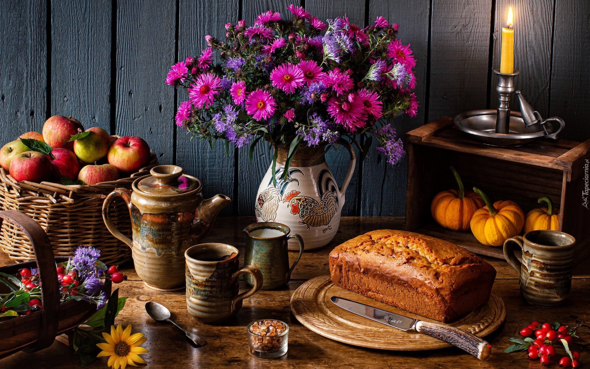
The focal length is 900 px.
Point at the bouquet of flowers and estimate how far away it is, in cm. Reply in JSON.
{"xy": [298, 84], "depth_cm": 130.8}
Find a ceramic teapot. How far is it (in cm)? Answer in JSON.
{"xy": [164, 223], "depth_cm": 126.9}
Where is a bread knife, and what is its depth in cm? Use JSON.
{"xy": [419, 326], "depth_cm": 119.0}
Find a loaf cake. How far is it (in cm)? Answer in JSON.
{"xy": [413, 273], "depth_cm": 124.6}
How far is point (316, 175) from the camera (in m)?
1.424
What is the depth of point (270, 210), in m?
1.426
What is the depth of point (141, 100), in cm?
157.0
